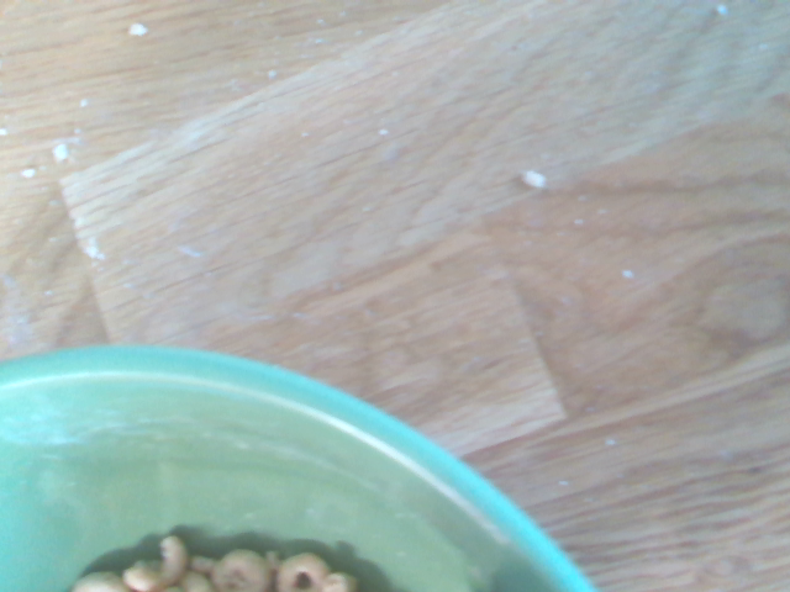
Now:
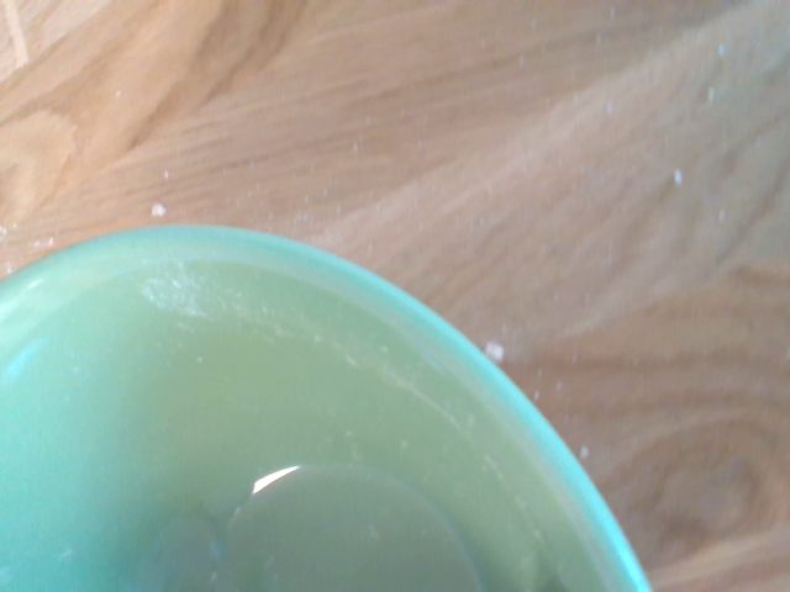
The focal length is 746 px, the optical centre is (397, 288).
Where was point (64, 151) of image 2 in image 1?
out of view
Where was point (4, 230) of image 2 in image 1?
out of view
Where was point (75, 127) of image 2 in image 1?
out of view
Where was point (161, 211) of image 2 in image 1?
[140, 33]
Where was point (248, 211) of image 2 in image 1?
[251, 35]
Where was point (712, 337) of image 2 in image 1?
[753, 159]
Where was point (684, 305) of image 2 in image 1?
[726, 129]
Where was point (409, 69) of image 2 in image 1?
out of view
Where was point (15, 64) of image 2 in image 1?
out of view
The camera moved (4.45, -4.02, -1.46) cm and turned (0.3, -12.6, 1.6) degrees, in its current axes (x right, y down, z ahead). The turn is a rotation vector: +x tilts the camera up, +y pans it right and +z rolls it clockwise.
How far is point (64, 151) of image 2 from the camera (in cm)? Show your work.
Same point in image 1: out of view, so can't triangulate
Estimated depth ≈ 23.4 cm
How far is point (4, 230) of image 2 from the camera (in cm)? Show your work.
Same point in image 1: out of view, so can't triangulate
Estimated depth ≈ 24.0 cm
